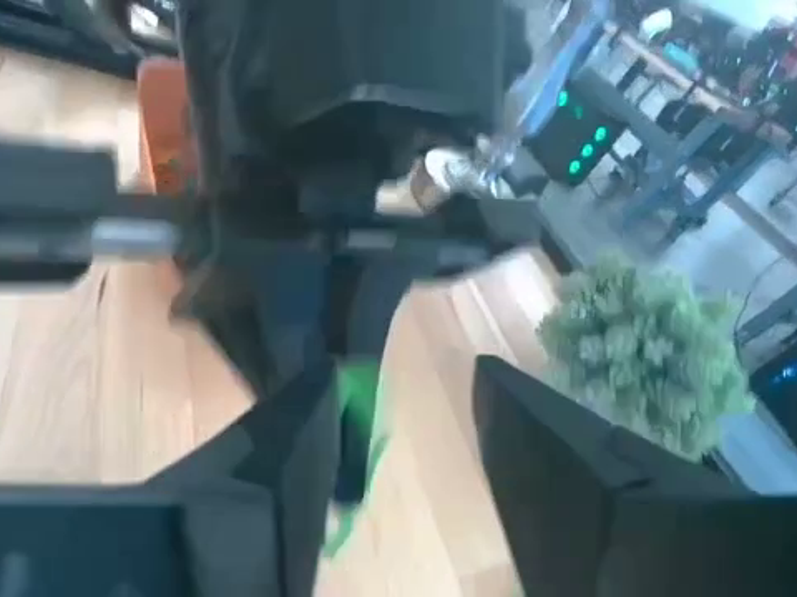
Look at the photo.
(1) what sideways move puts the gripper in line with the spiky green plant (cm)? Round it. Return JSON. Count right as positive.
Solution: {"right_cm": 17}
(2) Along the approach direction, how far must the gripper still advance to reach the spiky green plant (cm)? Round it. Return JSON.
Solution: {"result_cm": 23}
